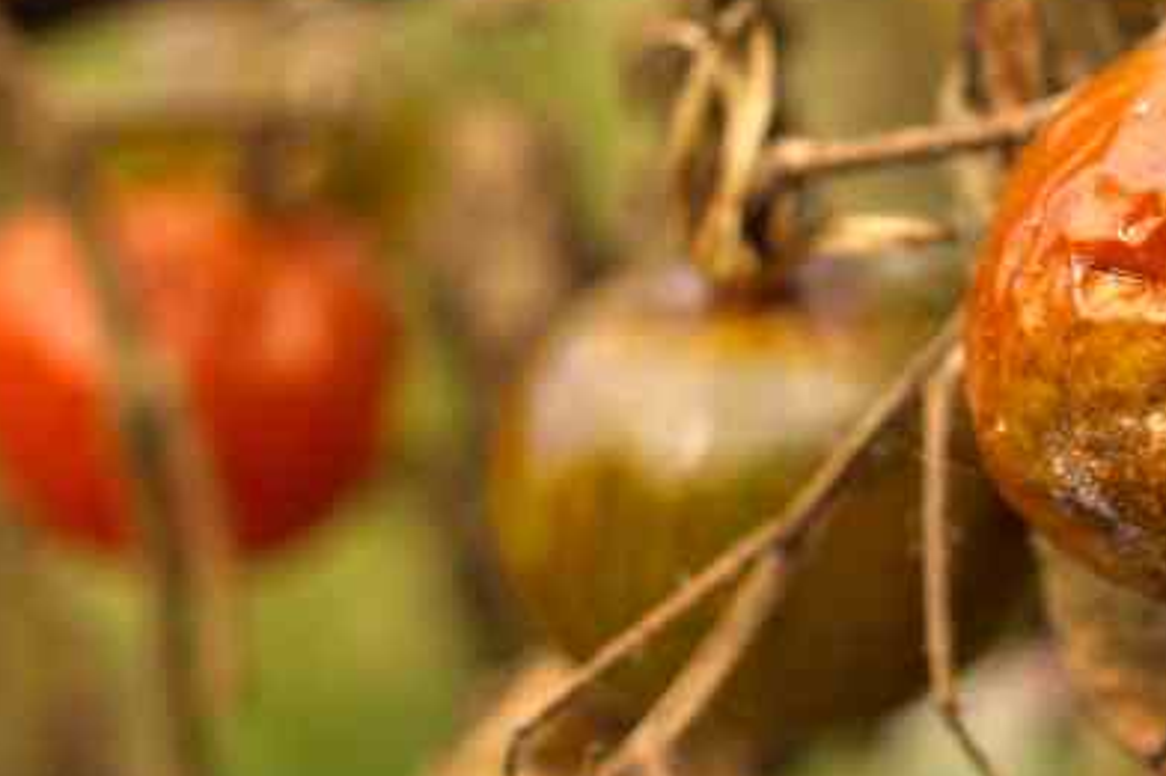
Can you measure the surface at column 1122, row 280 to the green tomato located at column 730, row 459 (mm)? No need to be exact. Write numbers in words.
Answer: Ninety-six millimetres
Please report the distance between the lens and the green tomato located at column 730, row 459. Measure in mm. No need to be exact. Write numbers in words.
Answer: Four hundred eighty-six millimetres
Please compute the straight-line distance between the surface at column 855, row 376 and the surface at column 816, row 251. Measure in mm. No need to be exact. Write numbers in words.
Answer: Thirteen millimetres
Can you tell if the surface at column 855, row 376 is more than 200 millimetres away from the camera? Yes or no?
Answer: Yes
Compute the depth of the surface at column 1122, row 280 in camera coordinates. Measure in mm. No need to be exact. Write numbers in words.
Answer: Three hundred ninety-seven millimetres
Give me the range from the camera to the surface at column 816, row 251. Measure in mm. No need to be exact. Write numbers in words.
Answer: Four hundred eighty-eight millimetres
